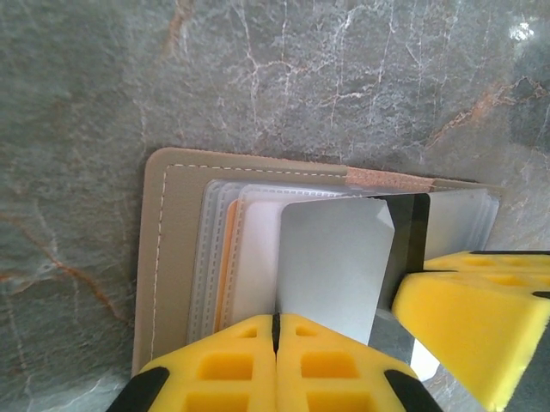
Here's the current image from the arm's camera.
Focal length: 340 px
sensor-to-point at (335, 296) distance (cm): 10.8
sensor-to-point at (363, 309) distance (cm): 11.8
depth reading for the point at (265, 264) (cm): 9.0
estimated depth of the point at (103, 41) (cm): 6.2
